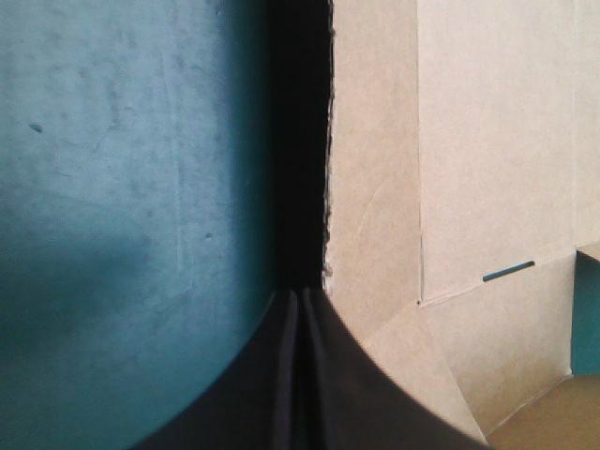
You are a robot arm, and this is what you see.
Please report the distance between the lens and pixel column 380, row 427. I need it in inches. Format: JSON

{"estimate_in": 2.5}

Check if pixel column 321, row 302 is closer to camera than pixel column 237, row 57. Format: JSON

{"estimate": true}

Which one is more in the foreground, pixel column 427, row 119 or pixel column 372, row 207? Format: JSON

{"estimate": "pixel column 372, row 207"}

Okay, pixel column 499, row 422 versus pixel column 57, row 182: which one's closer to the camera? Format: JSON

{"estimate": "pixel column 57, row 182"}

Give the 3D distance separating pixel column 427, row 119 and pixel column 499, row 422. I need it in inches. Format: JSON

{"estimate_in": 8.0}

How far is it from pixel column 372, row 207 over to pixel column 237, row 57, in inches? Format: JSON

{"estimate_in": 3.3}

